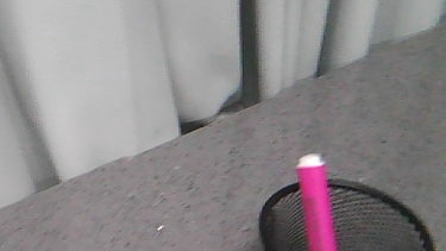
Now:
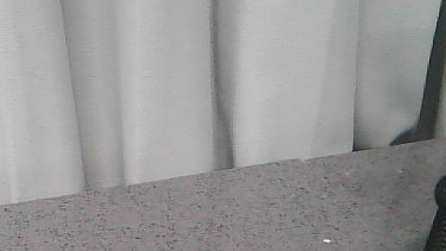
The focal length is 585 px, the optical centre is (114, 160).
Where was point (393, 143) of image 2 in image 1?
[221, 110]
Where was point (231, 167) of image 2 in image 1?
[54, 180]
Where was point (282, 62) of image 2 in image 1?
[83, 64]
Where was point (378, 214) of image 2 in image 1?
[213, 215]
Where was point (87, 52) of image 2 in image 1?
out of view
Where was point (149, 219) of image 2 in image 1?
out of view
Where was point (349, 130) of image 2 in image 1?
[172, 114]
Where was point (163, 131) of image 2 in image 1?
out of view
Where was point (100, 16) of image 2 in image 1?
out of view
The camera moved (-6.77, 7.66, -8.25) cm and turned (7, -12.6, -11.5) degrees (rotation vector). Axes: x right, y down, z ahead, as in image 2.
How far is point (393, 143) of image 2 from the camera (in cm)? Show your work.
In image 1: (221, 110)
Lens distortion: small
Without the rotation = (221, 110) rotated by (-7, 12.6, 11.5) degrees = (362, 218)
Shift in y = 218 - 143 = 75 px
Pixels from centre = 218 - 160 = 58 px
Depth = (focal length * move down - pixels from centre * move ahead) / shift = (585 * 7.66 - 58 * (-8.25)) / 75 = (4481.1 - (-478.5)) / 75 = 4959.6 / 75 = 66.1 cm
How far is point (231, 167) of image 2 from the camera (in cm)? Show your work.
In image 1: (54, 180)
Lens distortion: small
Without the rotation = (54, 180) rotated by (-7, 12.6, 11.5) degrees = (172, 253)
Shift in y = 253 - 167 = 86 px
Pixels from centre = 253 - 160 = 93 px
Depth = (focal length * move down - pixels from centre * move ahead) / shift = (585 * 7.66 - 93 * (-8.25)) / 86 = (4481.1 - (-767.25)) / 86 = 5248.35 / 86 = 61.0 cm
